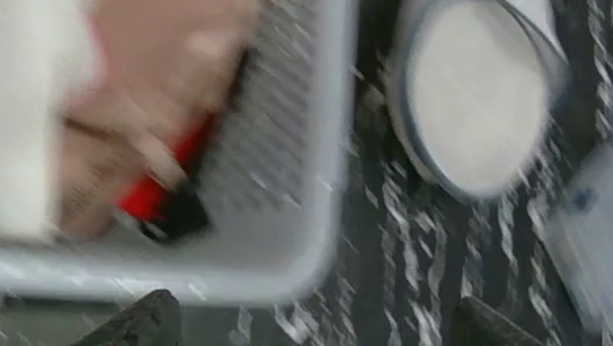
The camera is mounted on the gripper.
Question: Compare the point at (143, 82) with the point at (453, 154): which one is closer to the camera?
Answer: point at (143, 82)

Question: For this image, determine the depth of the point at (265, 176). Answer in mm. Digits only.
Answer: 365

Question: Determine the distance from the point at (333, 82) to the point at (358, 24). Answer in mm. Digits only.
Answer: 181

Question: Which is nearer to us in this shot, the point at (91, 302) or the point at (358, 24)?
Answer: point at (91, 302)

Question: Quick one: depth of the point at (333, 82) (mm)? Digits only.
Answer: 364

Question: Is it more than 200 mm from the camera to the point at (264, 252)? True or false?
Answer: True.

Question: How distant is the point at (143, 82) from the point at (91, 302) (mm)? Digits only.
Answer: 143

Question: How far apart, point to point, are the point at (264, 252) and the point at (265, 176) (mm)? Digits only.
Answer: 44

